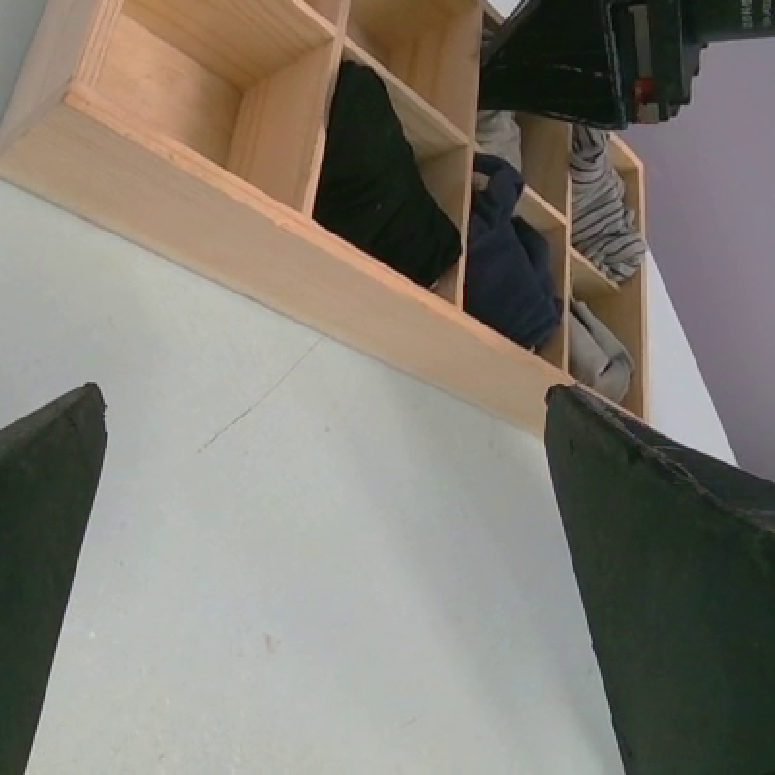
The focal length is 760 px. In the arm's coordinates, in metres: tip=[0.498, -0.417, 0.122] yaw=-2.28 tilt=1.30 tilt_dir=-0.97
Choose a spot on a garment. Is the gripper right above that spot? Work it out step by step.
Garment: pixel (609, 241)
Where the gripper would land: (81, 459)
Error right in the image: about 0.246 m
Error up in the image: about 0.125 m
Image right, in the arm's axes = (cos(yaw), sin(yaw)) = (cos(-2.28), sin(-2.28)) = (-0.651, -0.759)
Image up, in the arm's axes = (-sin(yaw), cos(yaw)) = (0.759, -0.651)
Move = error right * image right + error up * image up = 0.246 * (-0.651, -0.759) + 0.125 * (0.759, -0.651) = (-0.065, -0.268) m
Goal = tip + move = (0.498, -0.417) + (-0.065, -0.268) = (0.433, -0.685) m
Length of the move = sqrt((-0.065)^2 + (-0.268)^2) = 0.276 m
Lined up (within 0.02 m)? 0.276 >= 0.02, so no
